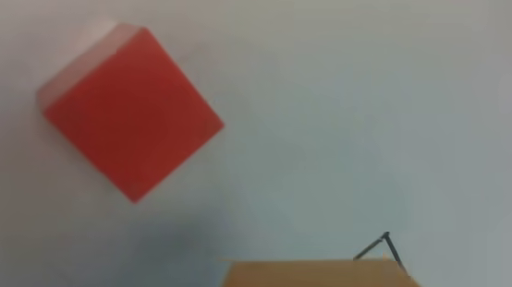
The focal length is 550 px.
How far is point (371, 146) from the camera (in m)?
0.273
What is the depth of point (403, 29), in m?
0.259
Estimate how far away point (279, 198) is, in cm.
25.9
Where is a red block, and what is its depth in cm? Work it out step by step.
Position in the image: (122, 101)
Edges: (81, 55), (176, 166)
Size in pixels = √((176 − 81)² + (166 − 55)²) = 146 px
Real size ≈ 5.1 cm
Distance = focal length × real size ÷ size in pixels = 550 × 5.1 ÷ 146 = 19.2 cm
